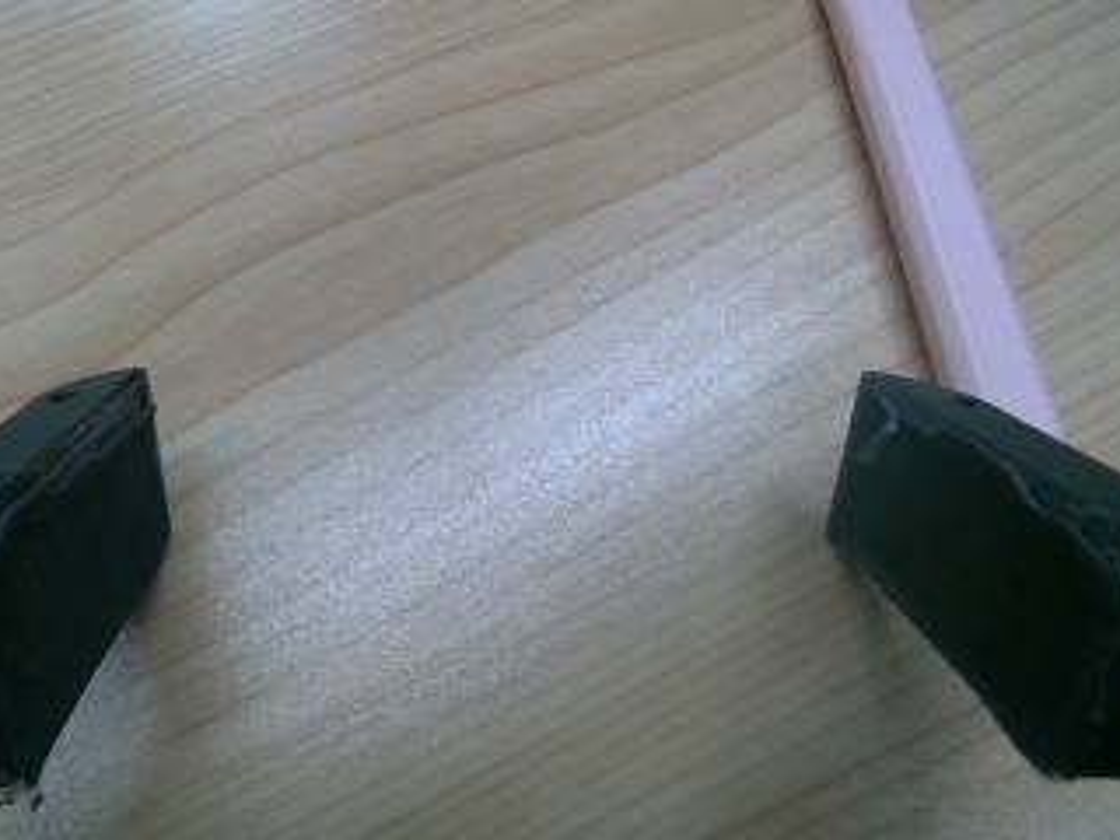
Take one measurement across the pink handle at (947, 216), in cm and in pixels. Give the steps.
Actual span: about 1.2 cm
Opposite edges: (897, 234), (976, 206)
Span in the image = sqrt((976 - 897)^2 + (234 - 206)^2) = 84 px
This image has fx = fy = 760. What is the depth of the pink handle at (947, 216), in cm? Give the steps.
Depth = focal length * actual span / span in the image = 760 * 1.2 / 84 = 10.9 cm
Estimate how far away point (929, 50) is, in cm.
13.8
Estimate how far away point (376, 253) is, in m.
0.118
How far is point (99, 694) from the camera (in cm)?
9.2
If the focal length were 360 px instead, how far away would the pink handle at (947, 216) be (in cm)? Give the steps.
Depth = focal length * actual span / span in the image = 360 * 1.2 / 84 = 5.1 cm
